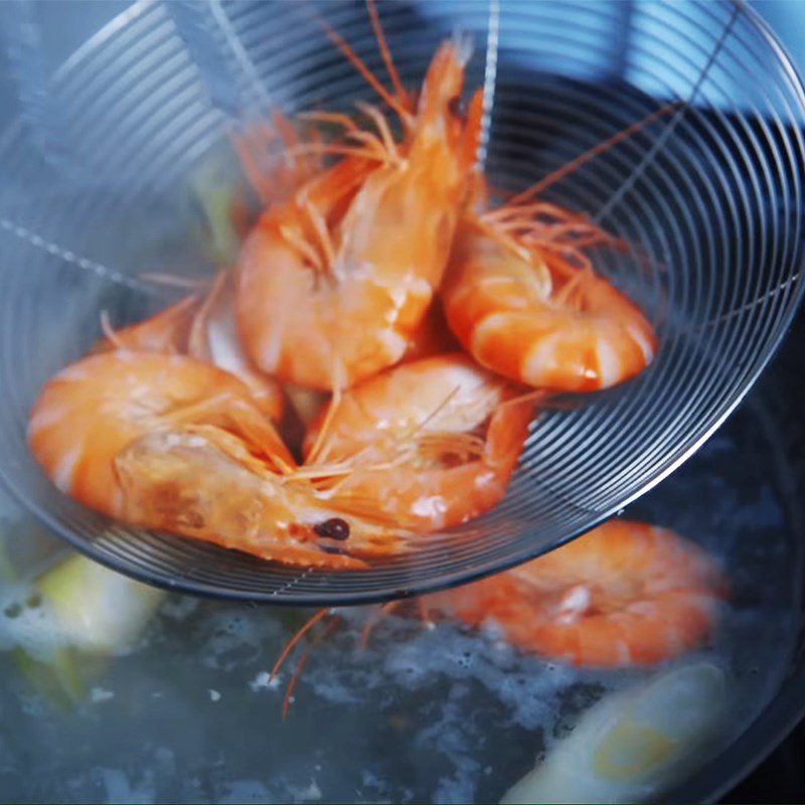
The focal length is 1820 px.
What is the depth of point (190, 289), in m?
0.465
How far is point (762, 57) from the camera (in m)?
0.421
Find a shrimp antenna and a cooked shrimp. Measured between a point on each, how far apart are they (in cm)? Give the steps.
Shrimp antenna: pixel (592, 153), depth ~ 45.7 cm
Cooked shrimp: pixel (361, 238), depth ~ 44.2 cm
Offset across the image ~ 6.2 cm
Depth offset = 45.7 - 44.2 = 1.5 cm
Total distance = sqrt(offset across the image**2 + depth offset**2) = sqrt(6.2**2 + 1.5**2) = 6.4 cm
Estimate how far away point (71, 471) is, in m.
0.403
